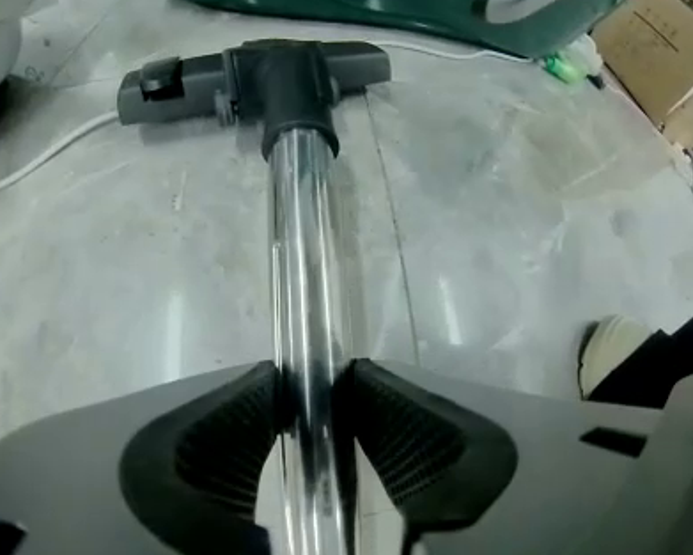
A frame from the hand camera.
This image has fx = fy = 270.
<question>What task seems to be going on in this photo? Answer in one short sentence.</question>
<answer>The gripper seems to be holding a vacuum cleaner tube to clean the floor.</answer>
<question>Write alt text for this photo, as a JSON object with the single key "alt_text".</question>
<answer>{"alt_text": "A gripper holds a shiny metal tube with a dark floor head at its end, above a pale grey floor."}</answer>
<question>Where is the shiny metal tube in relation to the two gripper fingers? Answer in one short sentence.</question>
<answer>The tube is between the two gripper fingers.</answer>
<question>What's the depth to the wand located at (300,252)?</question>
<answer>Relative to the camera, the wand located at (300,252) sits at a depth of 10.9 centimetres.</answer>
